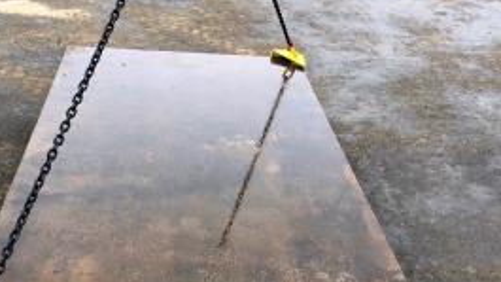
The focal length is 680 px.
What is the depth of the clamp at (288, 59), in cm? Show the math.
Opposite edges: (271, 51), (306, 63)
Physical span: about 23.9 cm
Span in pixels = sqrt((306 - 271)^2 + (63 - 51)^2) = 37 px
Depth = focal length * physical span / span in pixels = 680 * 23.9 / 37 = 439.2 cm
